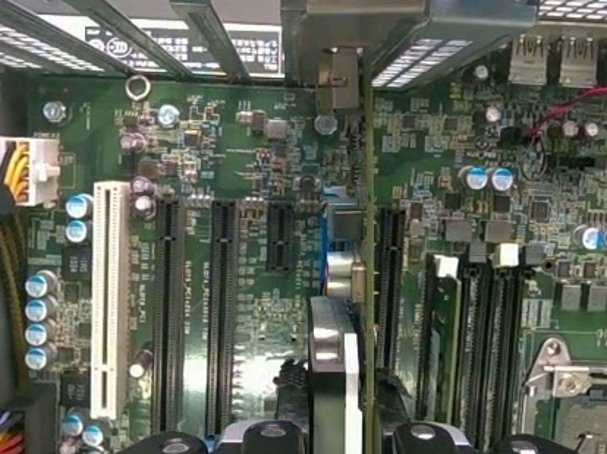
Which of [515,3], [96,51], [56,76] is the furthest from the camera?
[56,76]

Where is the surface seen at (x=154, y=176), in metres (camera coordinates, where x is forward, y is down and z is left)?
(0.214, -0.019, 0.055)

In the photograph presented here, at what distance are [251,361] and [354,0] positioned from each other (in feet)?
0.502

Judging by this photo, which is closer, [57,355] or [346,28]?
[346,28]

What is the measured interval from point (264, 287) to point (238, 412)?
0.050 meters

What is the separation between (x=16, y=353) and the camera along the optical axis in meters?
0.219

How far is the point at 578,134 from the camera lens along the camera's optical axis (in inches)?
8.17

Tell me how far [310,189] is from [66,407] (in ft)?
0.406

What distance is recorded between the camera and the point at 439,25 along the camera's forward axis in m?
0.108

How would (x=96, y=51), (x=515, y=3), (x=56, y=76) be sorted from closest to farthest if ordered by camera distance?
(x=515, y=3)
(x=96, y=51)
(x=56, y=76)

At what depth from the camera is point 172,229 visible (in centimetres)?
21.4

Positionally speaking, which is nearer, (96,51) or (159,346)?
(96,51)

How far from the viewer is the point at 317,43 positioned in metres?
0.140

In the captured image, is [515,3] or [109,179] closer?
[515,3]

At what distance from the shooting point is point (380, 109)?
21.4 centimetres

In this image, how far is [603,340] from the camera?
0.224 metres

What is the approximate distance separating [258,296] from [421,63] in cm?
11.0

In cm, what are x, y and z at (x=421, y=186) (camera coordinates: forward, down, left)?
(21.7, -1.5, -4.4)

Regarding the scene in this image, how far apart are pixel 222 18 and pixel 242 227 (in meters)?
0.107

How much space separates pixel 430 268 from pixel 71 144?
0.464ft

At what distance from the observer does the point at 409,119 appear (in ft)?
0.700

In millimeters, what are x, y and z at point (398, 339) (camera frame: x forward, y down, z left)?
(221, 43, -36)

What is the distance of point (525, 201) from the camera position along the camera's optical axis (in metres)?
0.218
